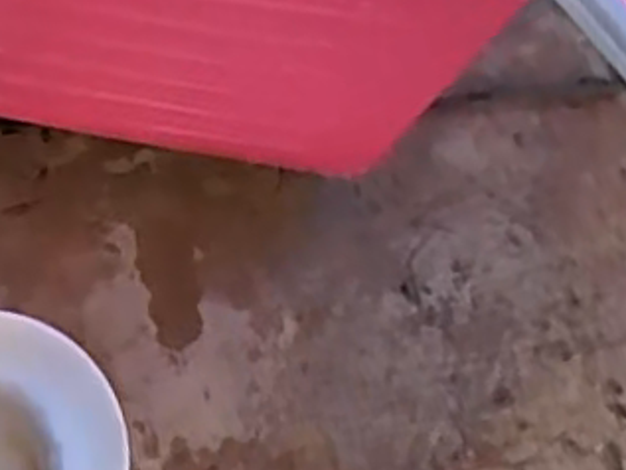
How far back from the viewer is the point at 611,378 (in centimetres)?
89.8

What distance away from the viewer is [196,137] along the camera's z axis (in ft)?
2.481

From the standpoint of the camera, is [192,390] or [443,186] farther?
[443,186]

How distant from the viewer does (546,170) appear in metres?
0.939

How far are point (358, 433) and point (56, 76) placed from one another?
330 millimetres

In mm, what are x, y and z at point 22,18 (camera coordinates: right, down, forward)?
(-162, -122, 620)

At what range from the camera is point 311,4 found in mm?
594

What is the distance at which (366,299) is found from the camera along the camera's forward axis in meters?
0.864

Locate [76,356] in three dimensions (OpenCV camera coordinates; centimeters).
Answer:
(-12.0, 6.3, 58.0)

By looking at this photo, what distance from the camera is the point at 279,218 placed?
868 millimetres

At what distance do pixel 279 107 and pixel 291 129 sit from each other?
0.084 ft

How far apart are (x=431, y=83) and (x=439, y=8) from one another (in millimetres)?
78

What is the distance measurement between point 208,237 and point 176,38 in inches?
9.25

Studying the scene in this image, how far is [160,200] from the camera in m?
0.840

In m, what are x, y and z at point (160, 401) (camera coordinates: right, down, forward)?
(-0.105, 0.115, 0.792)

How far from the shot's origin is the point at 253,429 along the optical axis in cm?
80.8

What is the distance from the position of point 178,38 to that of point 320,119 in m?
0.113

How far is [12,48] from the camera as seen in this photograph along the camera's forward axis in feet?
2.164

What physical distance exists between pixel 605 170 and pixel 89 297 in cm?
41.8
